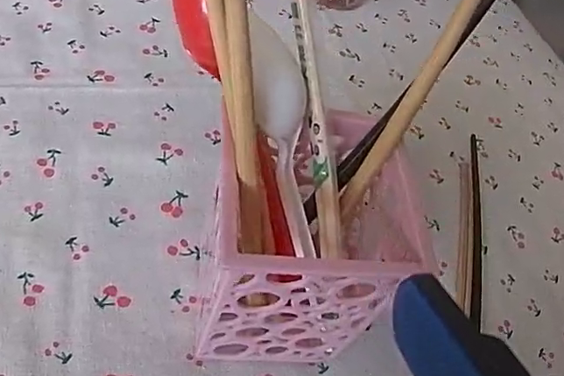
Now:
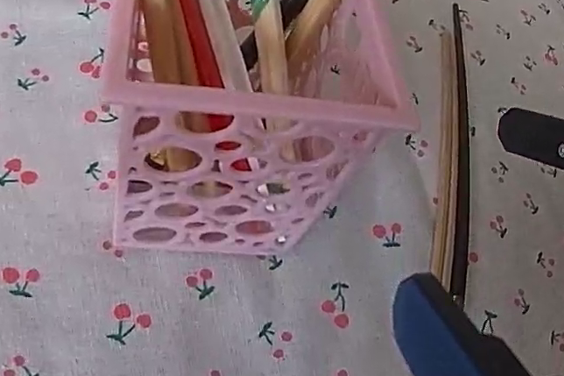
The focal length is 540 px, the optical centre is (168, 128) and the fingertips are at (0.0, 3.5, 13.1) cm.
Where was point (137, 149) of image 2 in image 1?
[234, 293]
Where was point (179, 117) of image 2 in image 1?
[268, 276]
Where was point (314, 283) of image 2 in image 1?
out of view
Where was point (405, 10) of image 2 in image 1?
[429, 145]
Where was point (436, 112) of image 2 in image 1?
[454, 235]
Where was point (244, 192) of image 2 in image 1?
[306, 319]
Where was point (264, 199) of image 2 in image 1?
[320, 323]
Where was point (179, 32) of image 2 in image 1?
[263, 206]
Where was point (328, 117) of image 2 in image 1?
[373, 273]
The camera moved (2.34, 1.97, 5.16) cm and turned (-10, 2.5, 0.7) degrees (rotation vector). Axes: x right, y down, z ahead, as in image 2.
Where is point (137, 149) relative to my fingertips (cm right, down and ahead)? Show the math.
Same point in image 1: (234, 293)
Lens distortion: small
With the camera's turn undone = (234, 293) rotated by (10, -2.5, -0.7) degrees = (210, 193)
Disparity in x = 210 - 137 = 73 px
Pixels from centre = 210 - 168 = 42 px
Depth = (focal length · move right - pixels from centre · move ahead) / disparity = (540 · 2.34 - 42 · 5.16) / 73 = (1263.6 - 216.72) / 73 = 1046.88 / 73 = 14.3 cm
Right of the camera = (x - centre x) · depth / focal length = (137 - 168) · 14.3 / 540 = -0.8 cm
Down from the camera = (y - centre y) · depth / focal length = (149 - 128) · 14.3 / 540 = 0.6 cm
Offset = (right, down, depth) - fingertips = (-0.8, 0.6, 14.3) - (0.0, 3.5, 13.1) = (-0.8, -2.9, 1.2) cm
Between the fingers? no
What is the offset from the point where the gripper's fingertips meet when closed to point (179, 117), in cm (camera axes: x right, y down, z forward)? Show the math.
Same point in image 1: (268, 276)
Lens distortion: small
With the camera's turn undone = (268, 276) rotated by (10, -2.5, -0.7) degrees = (242, 177)
Disparity in x = 242 - 179 = 63 px
Pixels from centre = 242 - 168 = 74 px
Depth = (focal length · move right - pixels from centre · move ahead) / disparity = (540 · 2.34 - 74 · 5.16) / 63 = (1263.6 - 381.84) / 63 = 881.76 / 63 = 14.0 cm
Right of the camera = (x - centre x) · depth / focal length = (179 - 168) · 14.0 / 540 = 0.3 cm
Down from the camera = (y - centre y) · depth / focal length = (117 - 128) · 14.0 / 540 = -0.3 cm
Offset = (right, down, depth) - fingertips = (0.3, -0.3, 14.0) - (0.0, 3.5, 13.1) = (0.3, -3.8, 0.9) cm
Between the fingers? no
